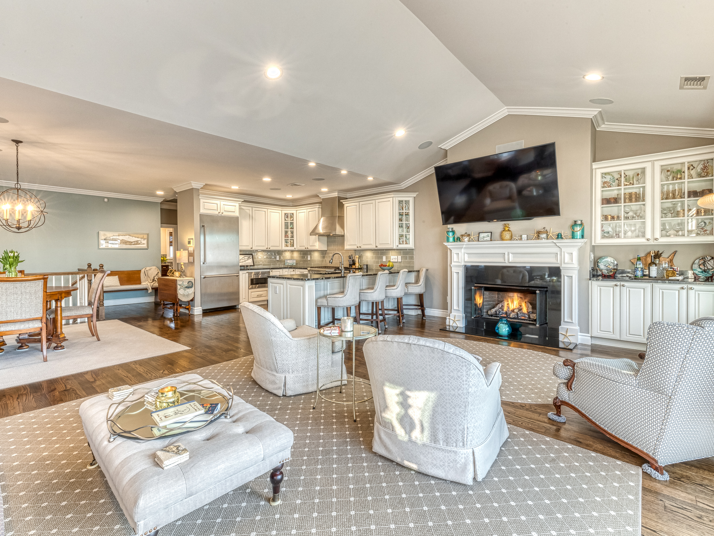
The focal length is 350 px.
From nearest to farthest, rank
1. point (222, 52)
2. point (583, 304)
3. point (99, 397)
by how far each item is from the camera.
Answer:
1. point (99, 397)
2. point (222, 52)
3. point (583, 304)

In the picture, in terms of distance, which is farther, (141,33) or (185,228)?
(185,228)

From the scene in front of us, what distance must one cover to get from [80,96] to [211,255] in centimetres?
454

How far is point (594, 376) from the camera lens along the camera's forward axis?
7.84 feet

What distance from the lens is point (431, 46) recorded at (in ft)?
11.9

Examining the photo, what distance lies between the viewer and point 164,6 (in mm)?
2624

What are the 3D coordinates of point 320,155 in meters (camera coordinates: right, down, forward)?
(-0.58, -1.76, 5.49)

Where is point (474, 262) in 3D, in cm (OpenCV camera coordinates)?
(188, -9, 570)

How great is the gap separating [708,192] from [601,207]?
1.04m

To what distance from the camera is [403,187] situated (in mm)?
7650

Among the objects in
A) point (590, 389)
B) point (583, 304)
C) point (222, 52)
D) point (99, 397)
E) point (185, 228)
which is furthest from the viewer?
point (185, 228)

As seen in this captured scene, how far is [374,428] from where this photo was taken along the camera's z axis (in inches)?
86.8

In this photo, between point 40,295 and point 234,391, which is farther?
point 40,295

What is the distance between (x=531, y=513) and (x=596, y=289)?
3.99 m

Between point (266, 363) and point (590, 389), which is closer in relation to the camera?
point (590, 389)

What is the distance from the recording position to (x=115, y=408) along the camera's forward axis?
1.88 m

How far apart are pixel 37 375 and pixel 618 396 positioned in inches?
205

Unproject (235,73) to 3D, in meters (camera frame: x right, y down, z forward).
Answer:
(-1.20, -1.91, 3.42)

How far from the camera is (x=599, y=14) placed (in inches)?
106

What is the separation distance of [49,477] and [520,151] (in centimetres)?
586

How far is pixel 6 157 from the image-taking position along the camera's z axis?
17.2 feet

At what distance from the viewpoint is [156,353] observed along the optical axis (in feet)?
14.4

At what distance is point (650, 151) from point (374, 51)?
394 centimetres
